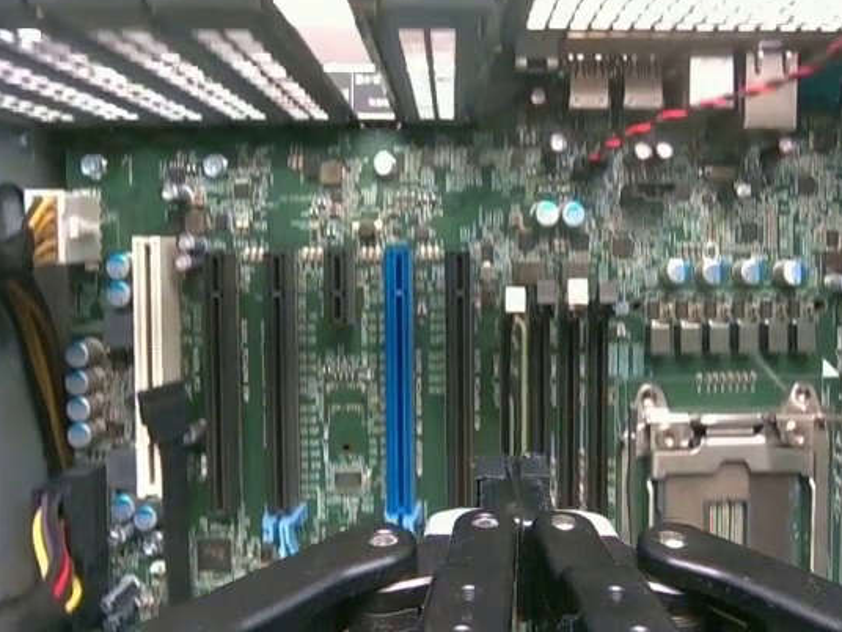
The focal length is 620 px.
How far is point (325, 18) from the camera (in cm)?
12.1
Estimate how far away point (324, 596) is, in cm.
8.6
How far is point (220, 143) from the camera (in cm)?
21.6
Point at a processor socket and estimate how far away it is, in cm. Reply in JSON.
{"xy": [742, 475], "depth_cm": 22.0}
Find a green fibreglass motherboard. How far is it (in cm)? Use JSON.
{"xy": [396, 305], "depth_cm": 21.2}
